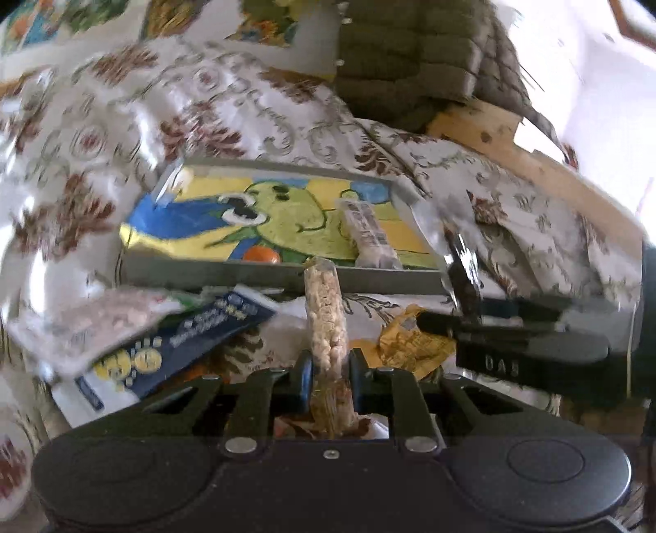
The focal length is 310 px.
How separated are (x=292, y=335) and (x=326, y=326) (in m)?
0.078

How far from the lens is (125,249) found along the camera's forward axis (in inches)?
8.24

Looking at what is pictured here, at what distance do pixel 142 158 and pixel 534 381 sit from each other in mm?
479

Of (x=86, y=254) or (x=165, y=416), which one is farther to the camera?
(x=86, y=254)

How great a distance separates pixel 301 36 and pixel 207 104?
0.656 m

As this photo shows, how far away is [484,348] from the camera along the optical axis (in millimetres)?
139

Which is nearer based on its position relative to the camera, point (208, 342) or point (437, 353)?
point (208, 342)

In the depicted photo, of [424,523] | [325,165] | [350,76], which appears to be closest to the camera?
[424,523]

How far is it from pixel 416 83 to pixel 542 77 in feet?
5.510

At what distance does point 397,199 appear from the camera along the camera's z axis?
47.0cm

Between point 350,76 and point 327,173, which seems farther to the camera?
point 350,76

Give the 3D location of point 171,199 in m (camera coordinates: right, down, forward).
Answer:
(-0.196, -0.102, 0.330)

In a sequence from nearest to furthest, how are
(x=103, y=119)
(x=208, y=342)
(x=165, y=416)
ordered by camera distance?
(x=165, y=416) < (x=208, y=342) < (x=103, y=119)

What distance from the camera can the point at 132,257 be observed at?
21.1 centimetres

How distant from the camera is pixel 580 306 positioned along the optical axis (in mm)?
167

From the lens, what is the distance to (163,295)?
20.9 cm

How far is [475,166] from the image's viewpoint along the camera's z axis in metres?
0.520

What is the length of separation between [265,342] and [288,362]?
2.1cm

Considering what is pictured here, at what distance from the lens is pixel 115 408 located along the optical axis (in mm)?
114

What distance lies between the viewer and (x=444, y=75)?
0.543 m

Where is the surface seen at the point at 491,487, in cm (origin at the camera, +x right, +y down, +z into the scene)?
(3.0, 3.9, 4.2)

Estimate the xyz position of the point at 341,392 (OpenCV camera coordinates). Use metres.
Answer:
(0.005, 0.049, 0.130)

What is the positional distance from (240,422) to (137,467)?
2.8 cm
